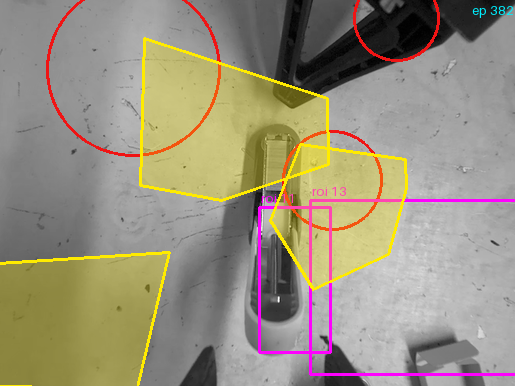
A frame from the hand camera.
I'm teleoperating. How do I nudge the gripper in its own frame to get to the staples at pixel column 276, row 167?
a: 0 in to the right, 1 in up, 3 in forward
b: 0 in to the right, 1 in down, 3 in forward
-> a
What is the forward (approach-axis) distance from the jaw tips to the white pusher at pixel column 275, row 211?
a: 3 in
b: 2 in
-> a
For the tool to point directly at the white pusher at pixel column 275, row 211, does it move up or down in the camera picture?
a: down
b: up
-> b
